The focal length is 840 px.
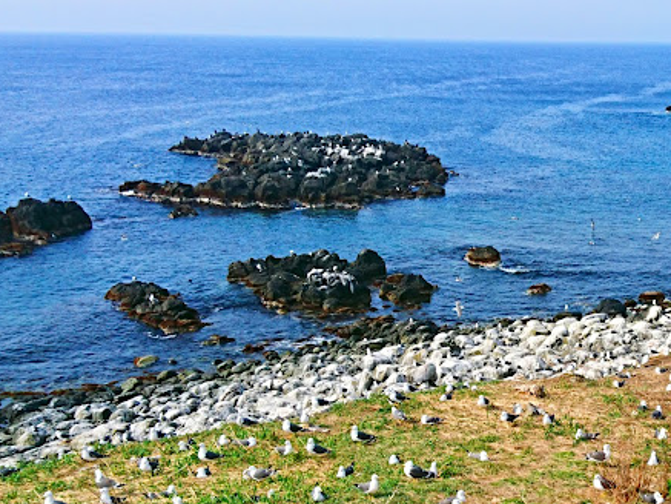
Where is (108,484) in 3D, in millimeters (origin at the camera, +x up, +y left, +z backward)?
(-4517, 4399, -16470)

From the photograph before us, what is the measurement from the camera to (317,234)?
55.8m

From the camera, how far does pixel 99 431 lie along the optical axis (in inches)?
927

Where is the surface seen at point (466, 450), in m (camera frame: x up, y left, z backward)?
(-4.18, -2.74, -17.39)

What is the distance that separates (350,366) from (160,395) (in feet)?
21.6

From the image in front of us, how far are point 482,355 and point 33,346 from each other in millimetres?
20104

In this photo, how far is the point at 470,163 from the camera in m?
78.9

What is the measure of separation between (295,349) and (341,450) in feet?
57.2

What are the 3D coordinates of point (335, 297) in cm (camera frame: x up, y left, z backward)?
(-218, -1, -4036)

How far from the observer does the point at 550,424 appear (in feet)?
60.8

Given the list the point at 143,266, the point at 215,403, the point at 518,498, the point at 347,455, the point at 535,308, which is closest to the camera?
the point at 518,498

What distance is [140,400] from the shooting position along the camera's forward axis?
28.0 meters

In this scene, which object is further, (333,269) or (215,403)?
(333,269)

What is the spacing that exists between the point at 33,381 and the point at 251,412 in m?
13.0

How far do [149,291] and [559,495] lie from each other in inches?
1174

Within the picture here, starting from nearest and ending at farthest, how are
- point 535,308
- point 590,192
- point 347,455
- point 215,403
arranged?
point 347,455
point 215,403
point 535,308
point 590,192

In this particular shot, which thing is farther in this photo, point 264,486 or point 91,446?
point 91,446

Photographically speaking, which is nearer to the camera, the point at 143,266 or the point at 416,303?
the point at 416,303

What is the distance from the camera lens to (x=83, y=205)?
209 ft

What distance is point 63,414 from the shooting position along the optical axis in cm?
2725

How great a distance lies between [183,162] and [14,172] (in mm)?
14808

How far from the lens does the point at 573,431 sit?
59.5 ft

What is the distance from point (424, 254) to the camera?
49367 millimetres
